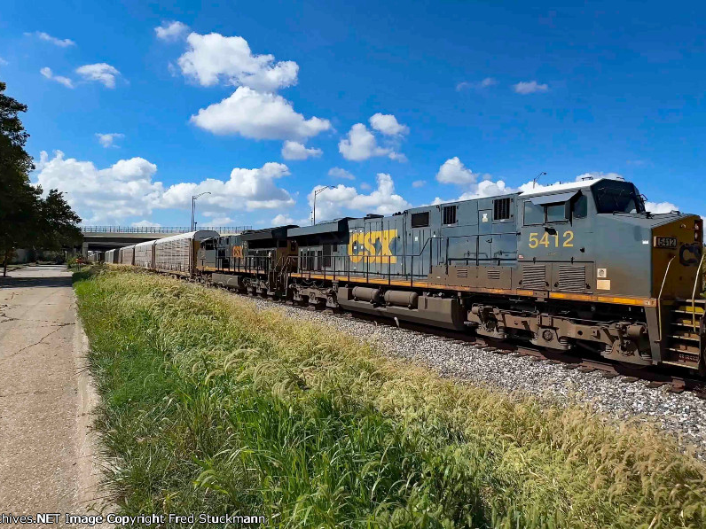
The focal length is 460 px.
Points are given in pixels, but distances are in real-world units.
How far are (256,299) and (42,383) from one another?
13.7 m

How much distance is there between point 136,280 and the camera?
14.9m

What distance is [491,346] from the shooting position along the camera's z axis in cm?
950

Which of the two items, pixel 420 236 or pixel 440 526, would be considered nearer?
pixel 440 526

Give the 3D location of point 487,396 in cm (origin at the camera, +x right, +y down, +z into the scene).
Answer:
(151, 148, 506)

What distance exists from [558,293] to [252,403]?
20.2ft

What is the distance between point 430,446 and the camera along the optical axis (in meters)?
3.07

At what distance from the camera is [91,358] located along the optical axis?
22.9 ft

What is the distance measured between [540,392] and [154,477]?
509cm

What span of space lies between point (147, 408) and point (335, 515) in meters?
2.68

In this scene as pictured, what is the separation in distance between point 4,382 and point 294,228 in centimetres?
1351

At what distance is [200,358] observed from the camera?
4.93 meters

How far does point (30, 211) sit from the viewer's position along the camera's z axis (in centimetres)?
3278

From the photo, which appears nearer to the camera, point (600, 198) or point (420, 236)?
point (600, 198)

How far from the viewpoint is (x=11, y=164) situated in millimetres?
30478

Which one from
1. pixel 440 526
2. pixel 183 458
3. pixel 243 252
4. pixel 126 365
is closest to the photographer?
pixel 440 526

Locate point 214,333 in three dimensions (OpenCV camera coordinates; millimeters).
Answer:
(-1933, 970, 6524)

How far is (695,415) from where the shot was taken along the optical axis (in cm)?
544

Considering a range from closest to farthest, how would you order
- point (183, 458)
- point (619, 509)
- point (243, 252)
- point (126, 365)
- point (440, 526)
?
point (440, 526) → point (619, 509) → point (183, 458) → point (126, 365) → point (243, 252)

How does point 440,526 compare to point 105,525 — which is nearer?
point 440,526

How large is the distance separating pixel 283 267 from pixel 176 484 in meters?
16.2

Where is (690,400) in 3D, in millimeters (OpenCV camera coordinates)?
(4548, 1841, 5916)

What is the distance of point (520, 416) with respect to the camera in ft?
14.4
